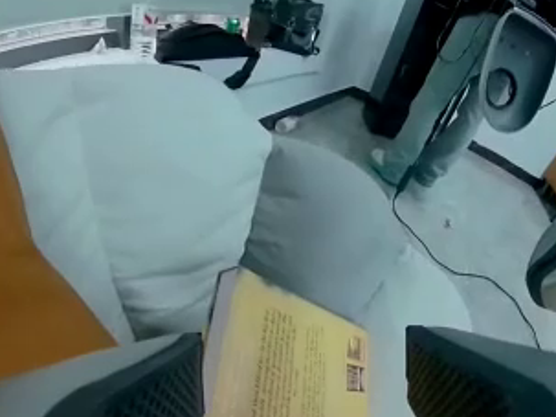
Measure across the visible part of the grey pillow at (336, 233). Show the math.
Real size ≈ 21.9 cm
Opposite edges: (258, 197), (395, 261)
Size in the image = √((395 - 258)² + (261 - 197)²) = 151 px
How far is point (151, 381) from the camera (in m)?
0.05
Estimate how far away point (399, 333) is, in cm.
37.2
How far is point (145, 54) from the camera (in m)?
0.67
